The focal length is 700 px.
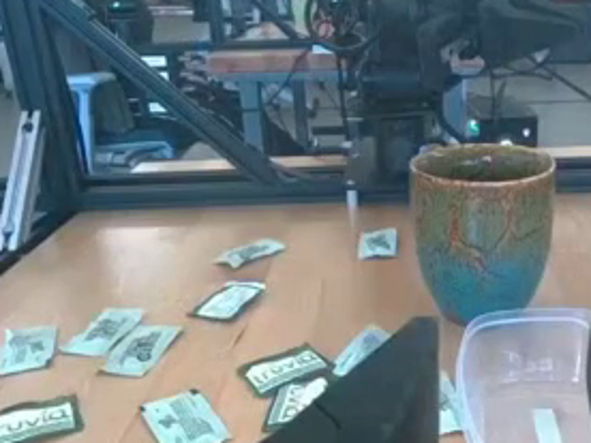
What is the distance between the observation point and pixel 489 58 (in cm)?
58.7

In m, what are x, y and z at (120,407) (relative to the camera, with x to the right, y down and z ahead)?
(-0.100, 0.111, 0.437)

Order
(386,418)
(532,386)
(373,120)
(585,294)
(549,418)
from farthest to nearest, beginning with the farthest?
(373,120) > (585,294) > (532,386) > (549,418) > (386,418)

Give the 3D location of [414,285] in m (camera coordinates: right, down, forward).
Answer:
(0.096, 0.052, 0.551)

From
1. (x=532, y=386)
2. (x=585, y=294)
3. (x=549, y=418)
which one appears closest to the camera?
(x=549, y=418)

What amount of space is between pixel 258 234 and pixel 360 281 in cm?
15.9

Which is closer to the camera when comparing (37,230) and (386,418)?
(386,418)

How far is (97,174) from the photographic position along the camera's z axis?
83.5 centimetres

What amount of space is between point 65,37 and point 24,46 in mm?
52

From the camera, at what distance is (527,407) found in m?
0.370

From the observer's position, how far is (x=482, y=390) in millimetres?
391

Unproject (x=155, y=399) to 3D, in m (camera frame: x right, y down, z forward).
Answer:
(-0.081, 0.108, 0.442)

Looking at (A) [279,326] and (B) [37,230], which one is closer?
(A) [279,326]

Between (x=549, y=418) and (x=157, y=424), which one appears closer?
(x=549, y=418)

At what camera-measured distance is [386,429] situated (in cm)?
6.9

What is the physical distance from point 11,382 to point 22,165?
317mm

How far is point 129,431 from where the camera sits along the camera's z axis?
16.20 inches

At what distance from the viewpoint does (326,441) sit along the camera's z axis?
2.64 inches

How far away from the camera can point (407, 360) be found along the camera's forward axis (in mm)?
87

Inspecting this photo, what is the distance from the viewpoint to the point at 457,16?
1.942 ft

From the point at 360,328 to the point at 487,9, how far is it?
29.3 centimetres

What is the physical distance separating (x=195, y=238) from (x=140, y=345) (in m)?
0.209

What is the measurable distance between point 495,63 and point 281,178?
0.283 m
